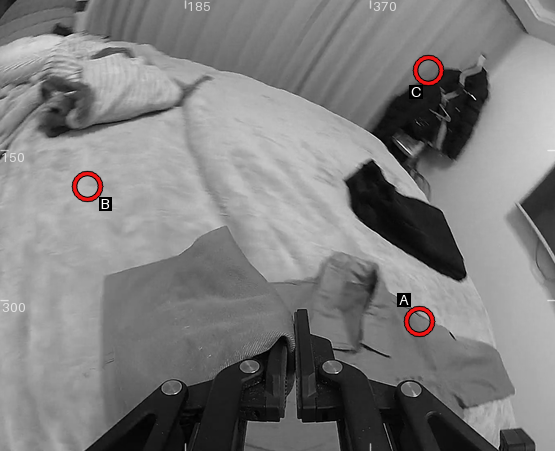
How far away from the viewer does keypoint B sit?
34.1 cm
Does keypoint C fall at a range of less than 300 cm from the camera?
yes
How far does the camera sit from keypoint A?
42.6 cm
